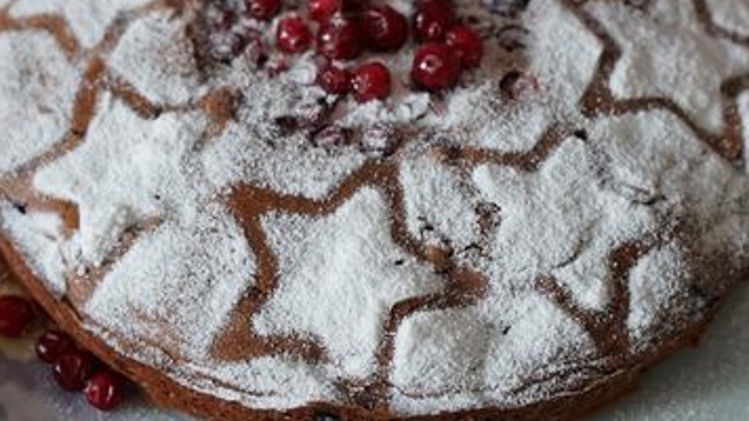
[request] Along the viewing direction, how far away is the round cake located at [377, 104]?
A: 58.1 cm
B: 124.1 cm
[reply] A
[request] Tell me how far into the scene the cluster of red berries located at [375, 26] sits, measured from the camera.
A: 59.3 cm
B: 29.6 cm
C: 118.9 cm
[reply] A
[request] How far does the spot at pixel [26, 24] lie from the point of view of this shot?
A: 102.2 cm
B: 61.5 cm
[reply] B
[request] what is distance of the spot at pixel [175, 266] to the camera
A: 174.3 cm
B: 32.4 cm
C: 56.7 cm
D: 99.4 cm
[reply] C
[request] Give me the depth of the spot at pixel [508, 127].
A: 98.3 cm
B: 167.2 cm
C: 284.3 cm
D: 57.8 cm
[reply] D
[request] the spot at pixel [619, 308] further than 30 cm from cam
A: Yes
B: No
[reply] A
